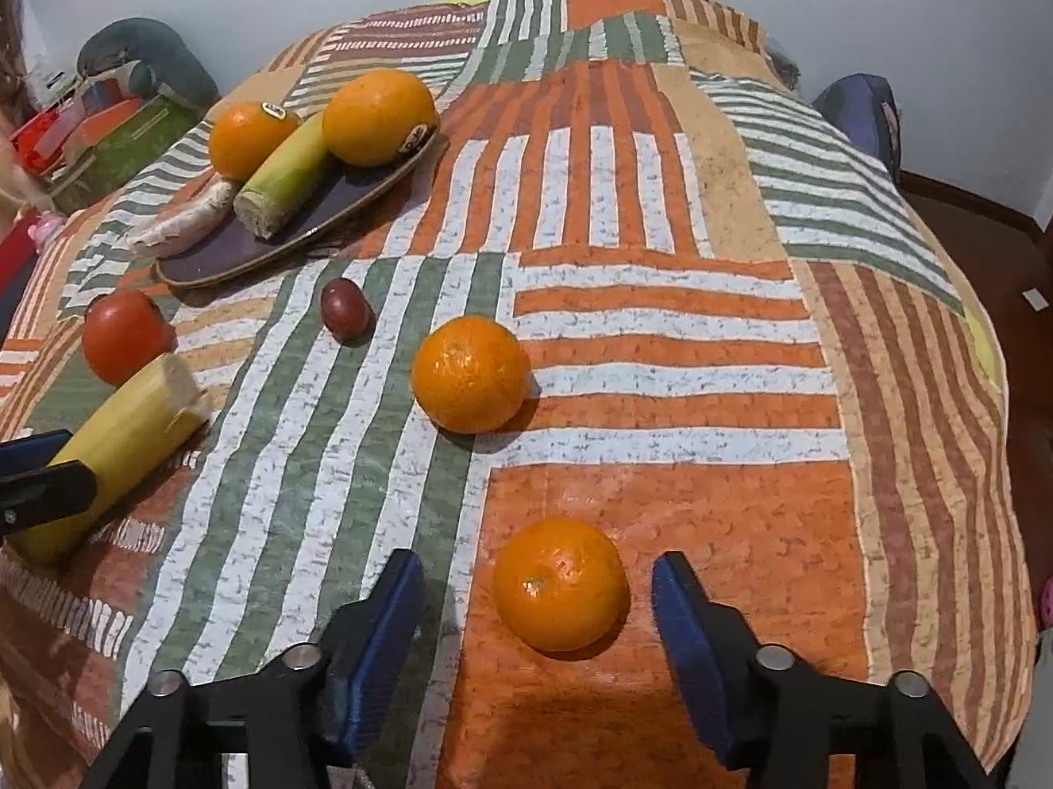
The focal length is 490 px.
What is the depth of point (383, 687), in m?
0.080
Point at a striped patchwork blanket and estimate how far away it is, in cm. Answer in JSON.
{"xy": [767, 362], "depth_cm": 15.5}
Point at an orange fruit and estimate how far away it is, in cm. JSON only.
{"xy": [559, 584], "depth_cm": 11.1}
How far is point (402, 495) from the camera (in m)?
0.146
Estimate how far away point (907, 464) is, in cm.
13.2
